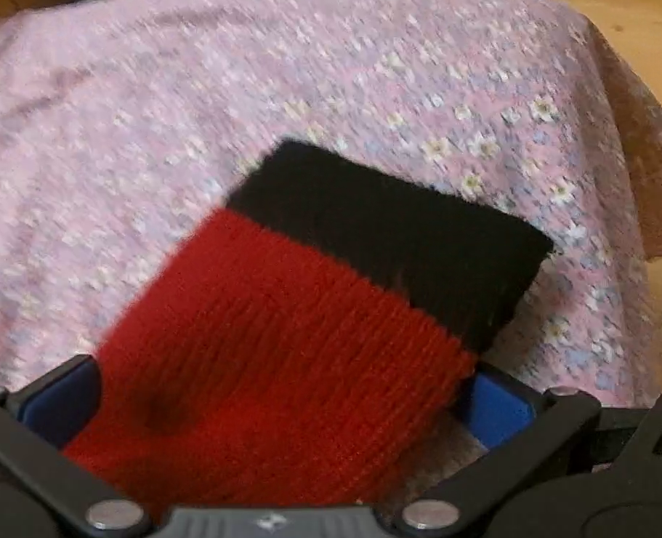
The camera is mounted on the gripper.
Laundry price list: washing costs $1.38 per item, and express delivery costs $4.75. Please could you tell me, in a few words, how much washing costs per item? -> $1.38 per item
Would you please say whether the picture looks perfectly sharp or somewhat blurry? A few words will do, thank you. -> Somewhat blurry
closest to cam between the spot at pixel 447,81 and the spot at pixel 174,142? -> spot at pixel 447,81
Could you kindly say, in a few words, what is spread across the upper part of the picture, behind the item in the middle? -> A pink floral cloth
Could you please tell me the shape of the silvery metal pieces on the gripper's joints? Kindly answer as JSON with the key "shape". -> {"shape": "round"}
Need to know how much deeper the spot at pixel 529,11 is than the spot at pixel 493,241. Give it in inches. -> 3.2
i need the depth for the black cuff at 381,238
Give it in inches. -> 5.4
